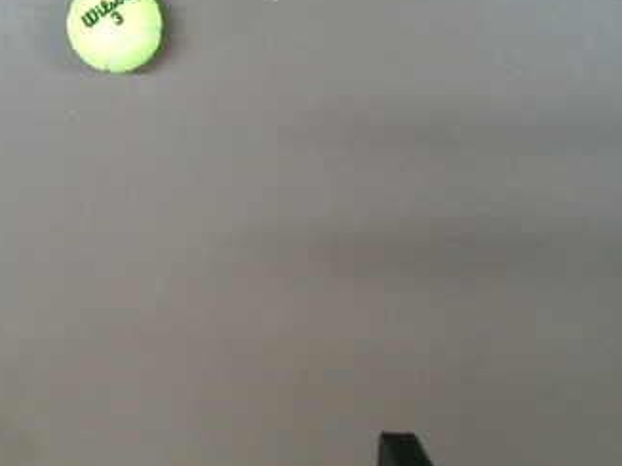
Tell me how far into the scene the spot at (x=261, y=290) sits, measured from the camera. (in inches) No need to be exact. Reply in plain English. From where the picture was taken, the spot at (x=261, y=290) is about 24 inches away.
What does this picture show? A yellow-green Wilson tennis ball sits near the top left of a plain grey-brown surface, with a small dark object poking in at the bottom edge.
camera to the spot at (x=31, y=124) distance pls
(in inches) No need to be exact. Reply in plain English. Measured from the camera, the spot at (x=31, y=124) is 22 inches away.
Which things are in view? A tennis ball, a plain grey-brown surface and a dark gripper-like tip
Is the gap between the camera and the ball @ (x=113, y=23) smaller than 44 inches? Yep.
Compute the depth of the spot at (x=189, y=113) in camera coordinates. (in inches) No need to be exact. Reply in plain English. Along the camera's viewing axis, the spot at (x=189, y=113) is 23 inches out.
